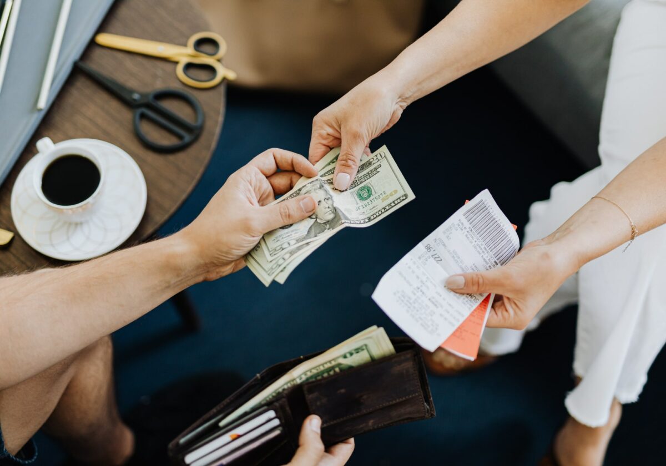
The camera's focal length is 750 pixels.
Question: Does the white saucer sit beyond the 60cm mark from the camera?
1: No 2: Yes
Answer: 2

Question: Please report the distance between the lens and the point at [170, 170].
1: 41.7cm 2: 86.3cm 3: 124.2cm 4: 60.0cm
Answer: 2

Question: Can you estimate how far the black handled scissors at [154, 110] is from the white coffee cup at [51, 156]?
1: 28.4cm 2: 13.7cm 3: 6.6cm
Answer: 2

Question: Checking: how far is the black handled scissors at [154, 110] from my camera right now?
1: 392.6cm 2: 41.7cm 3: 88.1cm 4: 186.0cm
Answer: 3

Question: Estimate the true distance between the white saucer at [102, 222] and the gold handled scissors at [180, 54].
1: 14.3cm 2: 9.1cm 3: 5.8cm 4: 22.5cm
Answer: 4

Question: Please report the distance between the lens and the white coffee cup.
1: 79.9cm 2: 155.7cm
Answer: 1

